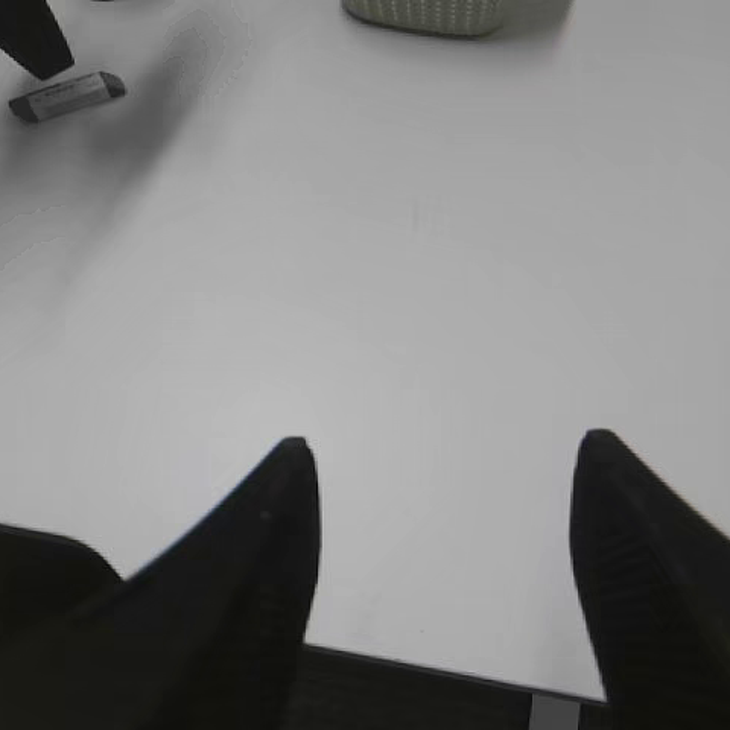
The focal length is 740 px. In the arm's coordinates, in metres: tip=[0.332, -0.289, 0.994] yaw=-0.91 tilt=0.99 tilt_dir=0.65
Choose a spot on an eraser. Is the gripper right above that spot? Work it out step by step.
Eraser: at (69, 95)
Where the gripper would land: (439, 682)
Offset right in the picture ≈ -0.215 m
Offset up in the picture ≈ 0.321 m
Picture right, in the arm's axes = (cos(yaw), sin(yaw)) = (cos(-0.91), sin(-0.91)) = (0.614, -0.790)
Picture up, in the arm's axes = (-sin(yaw), cos(yaw)) = (0.790, 0.614)
Move = offset right · picture right + offset up · picture up = -0.215 · (0.614, -0.790) + 0.321 · (0.790, 0.614) = (0.122, 0.367) m
Goal = tip + move = (0.332, -0.289) + (0.122, 0.367) = (0.454, 0.078) m
Distance to move = √(0.122² + 0.367²) = 0.387 m
Lined up (within 0.02 m)? 0.387 ≥ 0.02, so no
